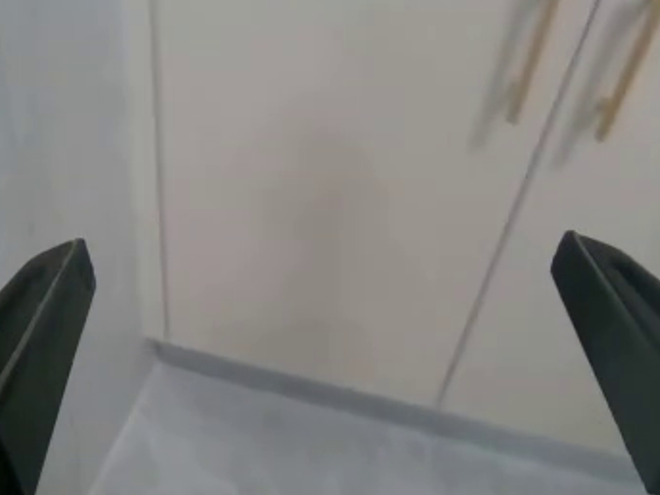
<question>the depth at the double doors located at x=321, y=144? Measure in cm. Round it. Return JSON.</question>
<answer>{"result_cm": 67}</answer>
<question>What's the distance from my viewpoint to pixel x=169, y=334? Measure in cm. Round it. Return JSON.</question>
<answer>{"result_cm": 89}</answer>
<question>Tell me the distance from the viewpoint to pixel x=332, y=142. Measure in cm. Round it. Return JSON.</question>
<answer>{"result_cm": 67}</answer>
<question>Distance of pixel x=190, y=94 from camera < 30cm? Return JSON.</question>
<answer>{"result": false}</answer>
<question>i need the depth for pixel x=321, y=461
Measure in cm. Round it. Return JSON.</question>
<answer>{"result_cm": 92}</answer>
